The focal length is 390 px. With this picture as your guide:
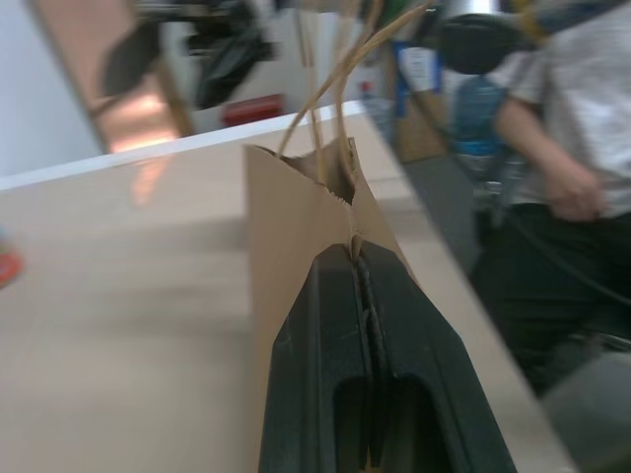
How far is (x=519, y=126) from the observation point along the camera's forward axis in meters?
0.829

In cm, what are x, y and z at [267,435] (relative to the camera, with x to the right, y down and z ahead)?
(-0.7, 2.8, 5.5)

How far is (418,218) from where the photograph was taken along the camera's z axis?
1.294 feet

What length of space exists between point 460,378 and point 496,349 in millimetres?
225

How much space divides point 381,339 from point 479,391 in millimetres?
16

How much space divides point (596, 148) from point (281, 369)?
2.674 feet

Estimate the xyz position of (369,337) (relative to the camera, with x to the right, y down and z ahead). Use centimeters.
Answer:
(0.9, 1.6, 6.3)

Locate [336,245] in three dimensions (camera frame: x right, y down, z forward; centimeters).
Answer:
(0.5, 0.2, 9.1)

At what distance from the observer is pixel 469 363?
0.204 ft

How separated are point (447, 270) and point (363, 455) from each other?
0.278m

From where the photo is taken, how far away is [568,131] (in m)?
0.727

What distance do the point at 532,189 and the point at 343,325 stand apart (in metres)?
0.906

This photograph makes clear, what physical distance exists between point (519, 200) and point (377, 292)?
92.0cm

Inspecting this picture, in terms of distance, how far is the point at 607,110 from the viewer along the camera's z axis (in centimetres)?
66.2

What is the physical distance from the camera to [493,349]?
256 millimetres

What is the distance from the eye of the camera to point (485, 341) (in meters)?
0.261

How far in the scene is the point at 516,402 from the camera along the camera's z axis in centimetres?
22.6

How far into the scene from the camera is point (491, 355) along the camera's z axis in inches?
9.93
